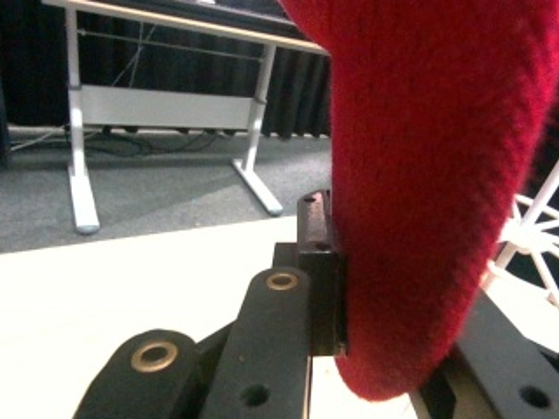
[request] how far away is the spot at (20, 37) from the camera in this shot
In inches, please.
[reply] 59.5
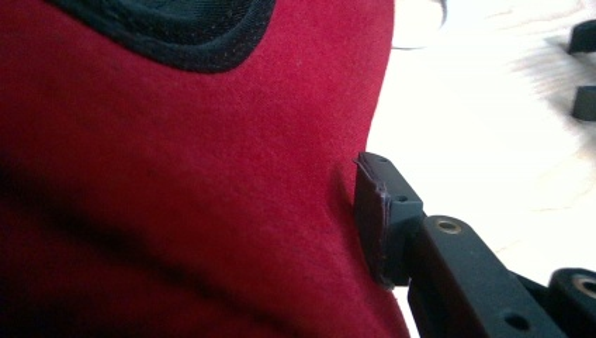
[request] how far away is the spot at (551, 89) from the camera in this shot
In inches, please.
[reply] 8.7
